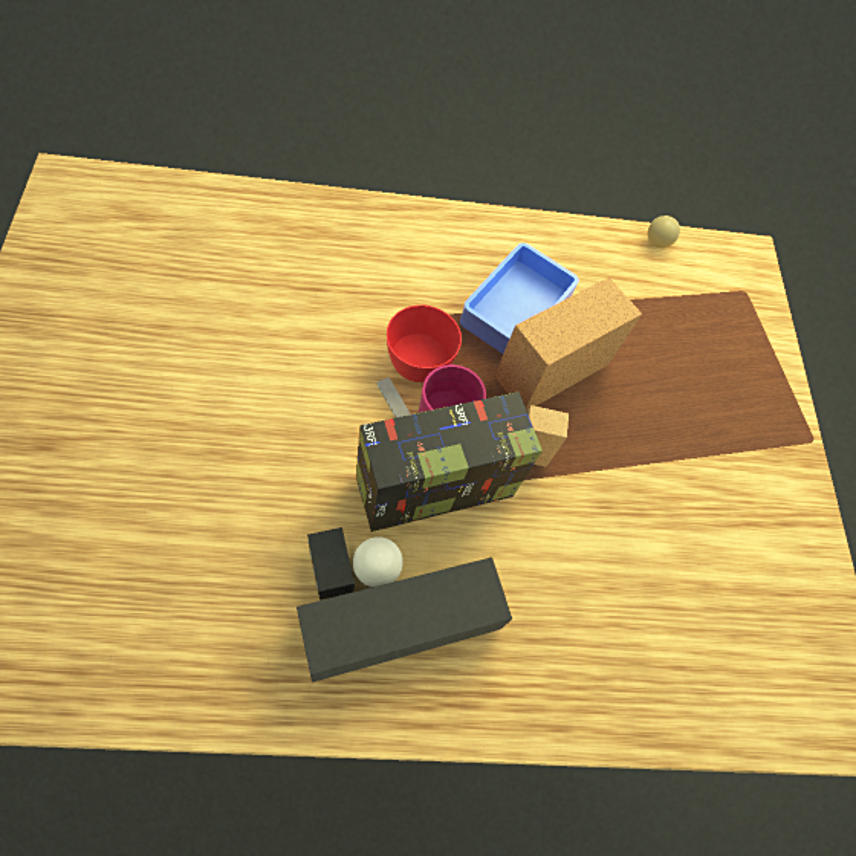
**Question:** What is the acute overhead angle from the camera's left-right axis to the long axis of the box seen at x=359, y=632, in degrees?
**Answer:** 16

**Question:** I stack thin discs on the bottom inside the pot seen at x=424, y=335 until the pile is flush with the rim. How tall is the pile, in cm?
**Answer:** 6

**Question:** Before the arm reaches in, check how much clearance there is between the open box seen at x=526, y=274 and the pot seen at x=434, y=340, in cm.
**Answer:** 4

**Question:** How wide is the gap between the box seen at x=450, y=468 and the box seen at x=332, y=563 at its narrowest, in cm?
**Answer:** 4

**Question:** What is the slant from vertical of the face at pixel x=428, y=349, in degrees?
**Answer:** 90

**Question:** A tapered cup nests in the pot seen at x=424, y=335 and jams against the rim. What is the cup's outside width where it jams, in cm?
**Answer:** 11

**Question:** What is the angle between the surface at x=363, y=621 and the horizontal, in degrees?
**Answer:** 0

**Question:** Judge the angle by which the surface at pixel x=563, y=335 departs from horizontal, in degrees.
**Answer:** 0

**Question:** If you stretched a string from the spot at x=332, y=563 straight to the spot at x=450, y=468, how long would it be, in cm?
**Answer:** 20

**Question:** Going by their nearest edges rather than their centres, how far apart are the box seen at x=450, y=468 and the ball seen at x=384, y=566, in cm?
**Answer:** 2

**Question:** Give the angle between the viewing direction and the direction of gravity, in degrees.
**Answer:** 27

